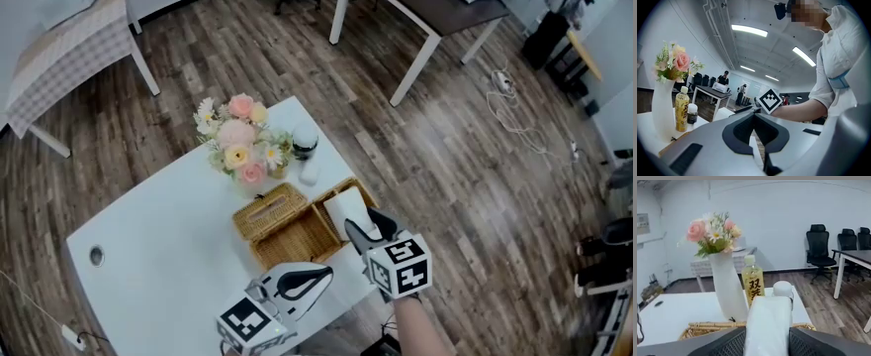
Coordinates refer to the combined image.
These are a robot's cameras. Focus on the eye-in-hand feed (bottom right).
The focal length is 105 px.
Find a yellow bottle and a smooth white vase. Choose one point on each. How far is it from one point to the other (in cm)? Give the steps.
Yellow bottle: at (752, 281), depth ≈ 28.8 cm
Smooth white vase: at (726, 286), depth ≈ 29.9 cm
Difference across the image ≈ 8.3 cm
Depth difference = 29.9 − 28.8 = 1.1 cm
Straight-line distance = √(difference across the image² + depth difference²) = √(8.3² + 1.1²) = 8.4 cm
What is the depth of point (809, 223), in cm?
204.7
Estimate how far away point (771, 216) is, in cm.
202.6
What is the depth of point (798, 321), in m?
0.33
